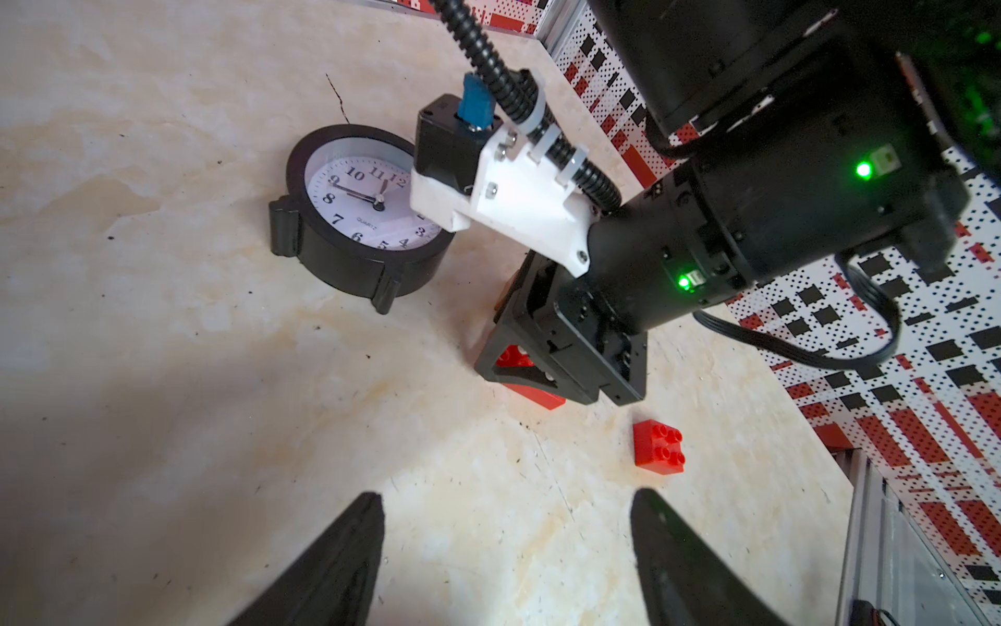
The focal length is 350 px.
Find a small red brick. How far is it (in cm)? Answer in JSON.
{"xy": [658, 444], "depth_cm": 27.2}
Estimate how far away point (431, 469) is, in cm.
20.5
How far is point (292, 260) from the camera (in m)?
0.217
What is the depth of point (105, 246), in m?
0.176
